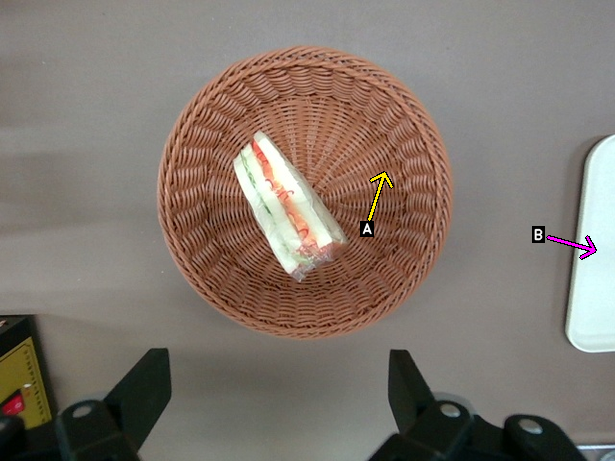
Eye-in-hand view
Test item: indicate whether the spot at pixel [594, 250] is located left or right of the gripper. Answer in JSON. {"value": "right"}
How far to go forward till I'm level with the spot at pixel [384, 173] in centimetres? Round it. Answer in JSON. {"value_cm": 25}
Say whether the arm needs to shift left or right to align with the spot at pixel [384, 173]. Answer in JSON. {"value": "right"}
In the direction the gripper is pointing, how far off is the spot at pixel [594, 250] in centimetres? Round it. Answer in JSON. {"value_cm": 27}
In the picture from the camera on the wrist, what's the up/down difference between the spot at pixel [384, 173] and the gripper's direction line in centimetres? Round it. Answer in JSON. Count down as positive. {"down_cm": -8}
